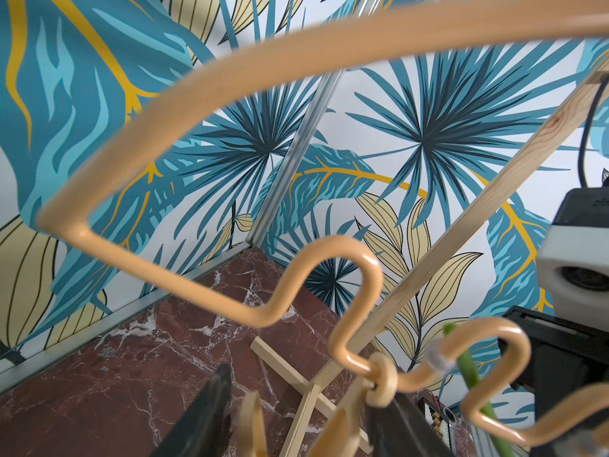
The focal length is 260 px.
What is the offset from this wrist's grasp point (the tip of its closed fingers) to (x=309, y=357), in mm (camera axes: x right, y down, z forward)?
(12, 209, 455)

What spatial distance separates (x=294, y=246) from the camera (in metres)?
0.78

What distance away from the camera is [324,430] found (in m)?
0.08

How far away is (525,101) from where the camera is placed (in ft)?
1.64

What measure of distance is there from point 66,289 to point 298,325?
43.0cm

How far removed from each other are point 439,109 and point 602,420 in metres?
0.56

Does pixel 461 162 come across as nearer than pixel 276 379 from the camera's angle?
No

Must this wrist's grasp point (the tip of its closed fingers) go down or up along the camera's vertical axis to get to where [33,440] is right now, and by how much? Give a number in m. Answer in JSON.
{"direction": "down", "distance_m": 0.165}

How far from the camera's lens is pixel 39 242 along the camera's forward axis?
0.27 metres

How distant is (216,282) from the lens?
0.57 metres

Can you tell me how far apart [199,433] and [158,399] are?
38.8 cm

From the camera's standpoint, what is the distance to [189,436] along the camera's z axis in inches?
2.41

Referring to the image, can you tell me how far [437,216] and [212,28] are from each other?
557 mm

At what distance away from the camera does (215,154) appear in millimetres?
439

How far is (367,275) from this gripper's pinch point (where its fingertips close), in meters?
0.05

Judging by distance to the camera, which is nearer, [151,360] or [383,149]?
[151,360]

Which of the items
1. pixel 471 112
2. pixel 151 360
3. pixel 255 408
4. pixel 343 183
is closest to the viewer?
pixel 255 408

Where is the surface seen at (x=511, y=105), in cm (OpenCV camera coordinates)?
(40.7, -22.6, 51.0)

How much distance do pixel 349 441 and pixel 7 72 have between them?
30.4 cm

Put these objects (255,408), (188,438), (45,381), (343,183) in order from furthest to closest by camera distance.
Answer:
(343,183)
(45,381)
(255,408)
(188,438)

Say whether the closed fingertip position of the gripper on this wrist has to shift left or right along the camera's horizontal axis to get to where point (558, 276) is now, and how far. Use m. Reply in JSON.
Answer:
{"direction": "right", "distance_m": 0.124}

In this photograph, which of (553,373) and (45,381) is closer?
(553,373)

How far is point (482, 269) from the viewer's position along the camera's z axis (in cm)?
60.0

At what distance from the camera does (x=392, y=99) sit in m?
0.59

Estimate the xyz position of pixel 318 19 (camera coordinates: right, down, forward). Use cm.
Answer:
(2.6, -36.0, 47.1)

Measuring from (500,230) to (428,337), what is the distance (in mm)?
309

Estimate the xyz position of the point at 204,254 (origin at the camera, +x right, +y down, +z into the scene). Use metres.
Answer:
(-0.239, 0.059, 0.604)
